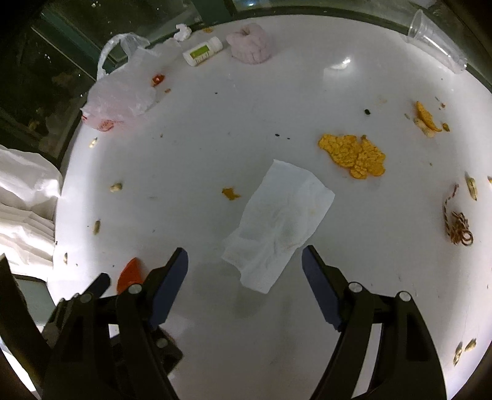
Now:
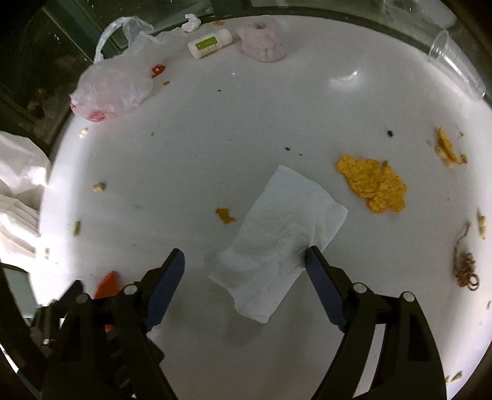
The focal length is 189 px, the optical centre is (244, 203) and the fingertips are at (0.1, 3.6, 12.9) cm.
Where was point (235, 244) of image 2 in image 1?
[239, 229]
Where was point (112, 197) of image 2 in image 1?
[128, 194]
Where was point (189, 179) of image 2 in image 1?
[197, 169]
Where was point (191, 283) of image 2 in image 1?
[204, 259]
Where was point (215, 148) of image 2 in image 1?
[217, 142]
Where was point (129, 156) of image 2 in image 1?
[141, 157]
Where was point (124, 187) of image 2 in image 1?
[139, 184]
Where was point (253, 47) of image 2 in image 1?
[241, 52]
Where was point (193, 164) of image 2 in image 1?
[199, 157]
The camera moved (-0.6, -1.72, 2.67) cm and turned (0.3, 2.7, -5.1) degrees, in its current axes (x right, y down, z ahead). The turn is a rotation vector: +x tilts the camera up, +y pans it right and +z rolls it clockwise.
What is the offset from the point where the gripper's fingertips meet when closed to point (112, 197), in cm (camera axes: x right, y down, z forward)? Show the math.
In image 1: (128, 194)
Lens distortion: too large to triangulate
Depth by eye ≈ 18.0 cm
Right of the camera ≈ -15.3 cm
Down from the camera ≈ -0.7 cm
From the fingertips = (right, down, depth) - fingertips = (-15.3, -0.7, 18.0) - (0.1, 3.6, 12.9) = (-15.4, -4.3, 5.1) cm
Between the fingers? no
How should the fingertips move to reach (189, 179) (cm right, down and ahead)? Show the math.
In image 1: (197, 169)
Lens distortion: small
Corrected for the turn = (197, 169) rotated by (-0.3, -2.7, 5.1) degrees = (191, 165)
Shift in y = 165 - 179 = -14 px
Pixels from centre = 165 - 203 = -38 px
Depth = (focal length × move down - pixels from centre × move ahead) / shift = (189 × (-1.72) - (-38) × 2.67) / (-14) = (-325.08 - (-101.46)) / (-14) = -223.62 / (-14) = 16.0 cm
Right of the camera ≈ -4.8 cm
Down from the camera ≈ -2.1 cm
From the fingertips = (right, down, depth) - fingertips = (-4.8, -2.1, 16.0) - (0.1, 3.6, 12.9) = (-4.9, -5.7, 3.1) cm
Between the fingers? no
